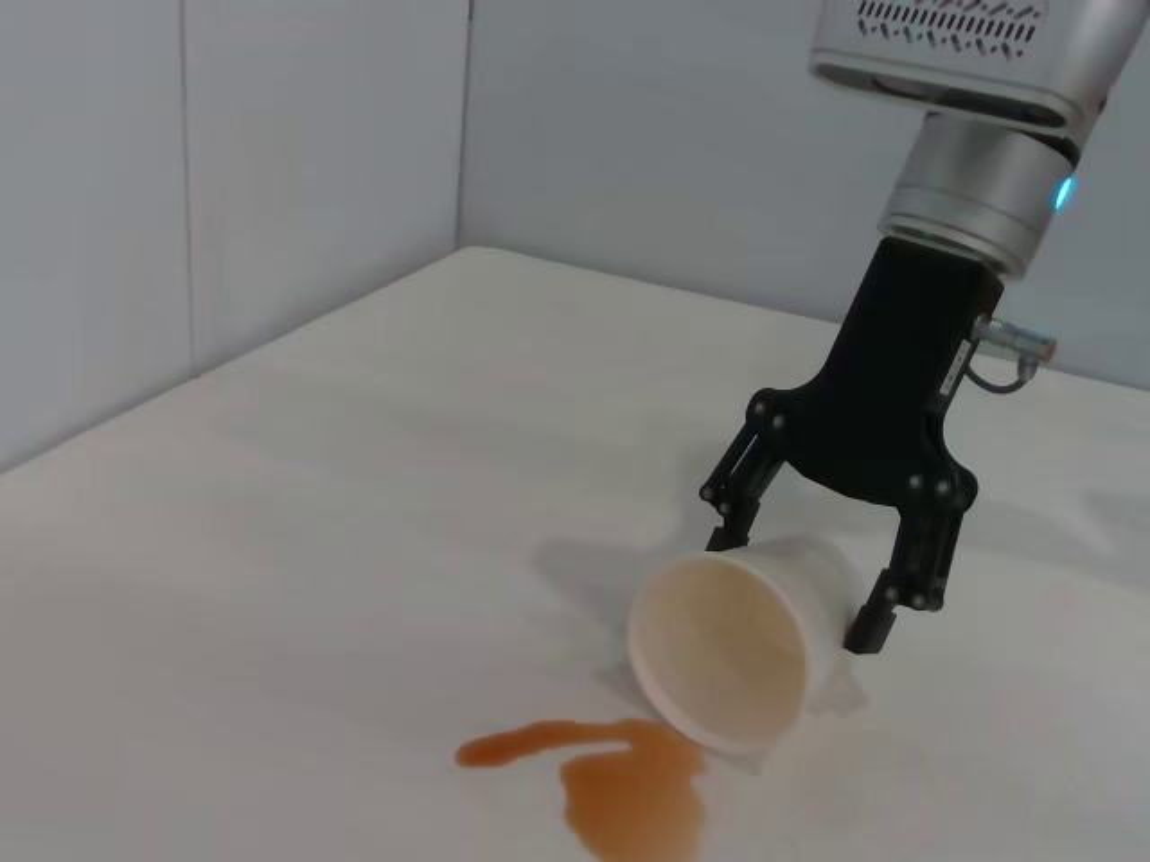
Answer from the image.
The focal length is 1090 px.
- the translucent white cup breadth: 3 inches
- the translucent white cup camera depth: 16 inches
